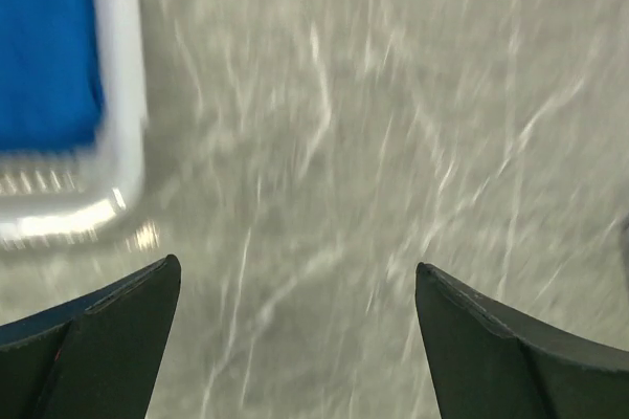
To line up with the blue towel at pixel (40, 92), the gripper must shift left.
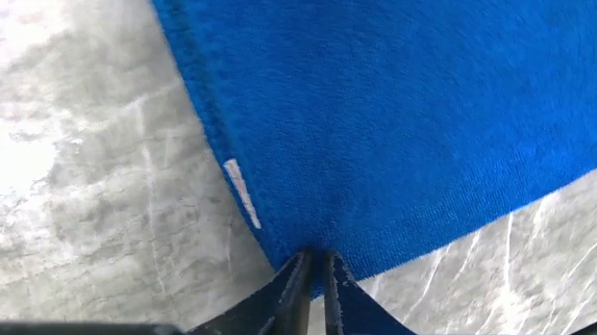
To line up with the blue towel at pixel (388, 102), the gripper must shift right.
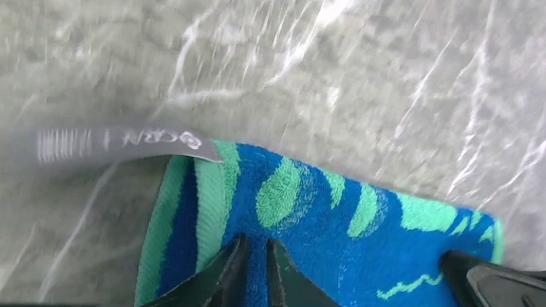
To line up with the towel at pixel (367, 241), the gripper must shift right.
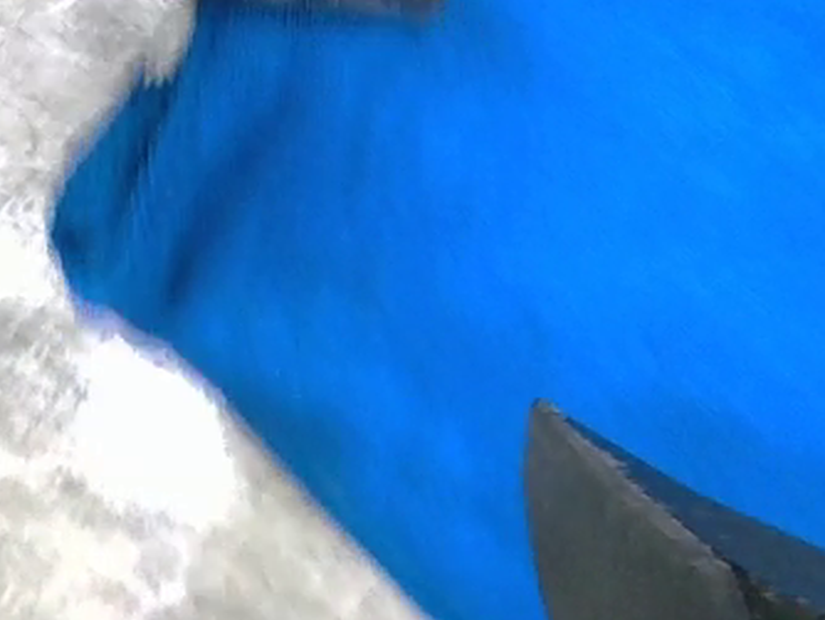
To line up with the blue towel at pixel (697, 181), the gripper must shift right.
